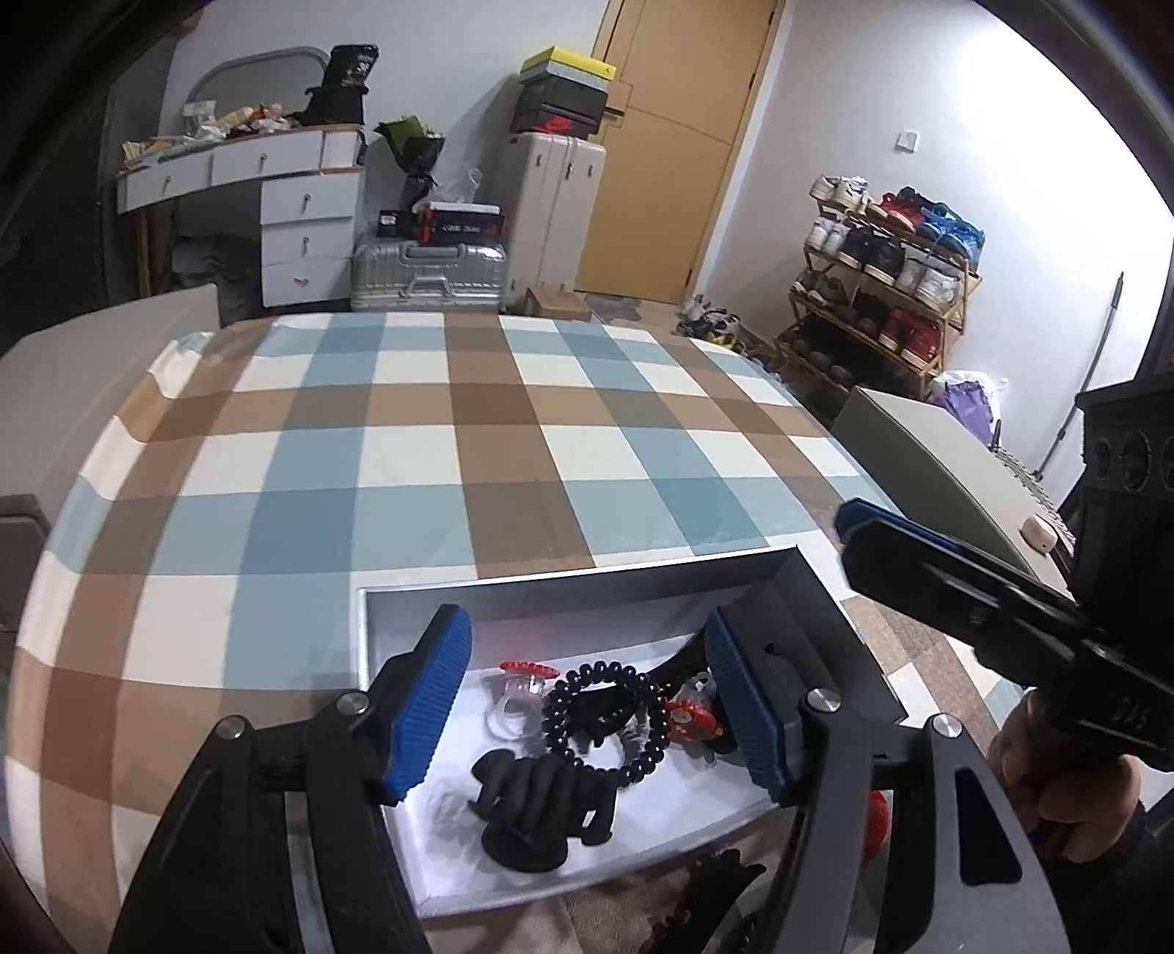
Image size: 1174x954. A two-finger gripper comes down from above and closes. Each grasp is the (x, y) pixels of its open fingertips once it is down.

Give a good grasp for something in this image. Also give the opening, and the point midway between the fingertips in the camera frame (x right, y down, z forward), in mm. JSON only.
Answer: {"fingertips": [[529, 881], [538, 743]], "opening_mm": 53, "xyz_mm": [-19, 106, 128]}

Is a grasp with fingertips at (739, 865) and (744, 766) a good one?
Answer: No

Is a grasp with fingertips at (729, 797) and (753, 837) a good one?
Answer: Yes

